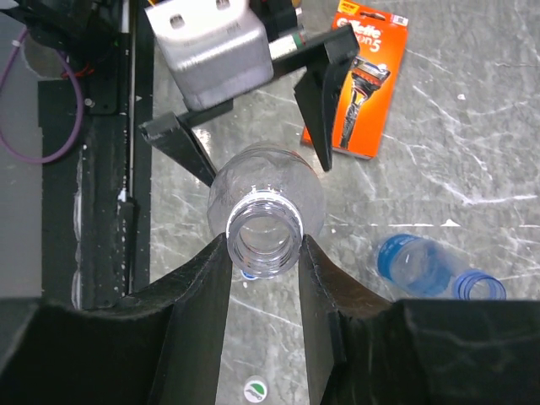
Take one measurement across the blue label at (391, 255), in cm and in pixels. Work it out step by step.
True span ≈ 5.4 cm
Edges: (380, 272), (406, 234)
Span in pixels = √((406 - 380)² + (272 - 234)²) = 46 px
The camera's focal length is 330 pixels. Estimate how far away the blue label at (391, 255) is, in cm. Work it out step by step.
Distance = focal length · true span / span in pixels = 330 · 5.4 / 46 = 38.7 cm
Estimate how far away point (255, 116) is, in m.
0.462
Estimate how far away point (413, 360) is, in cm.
3.2
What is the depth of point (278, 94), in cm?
46.2
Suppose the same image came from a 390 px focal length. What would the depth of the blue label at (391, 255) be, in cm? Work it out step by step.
Distance = focal length · true span / span in pixels = 390 · 5.4 / 46 = 45.8 cm
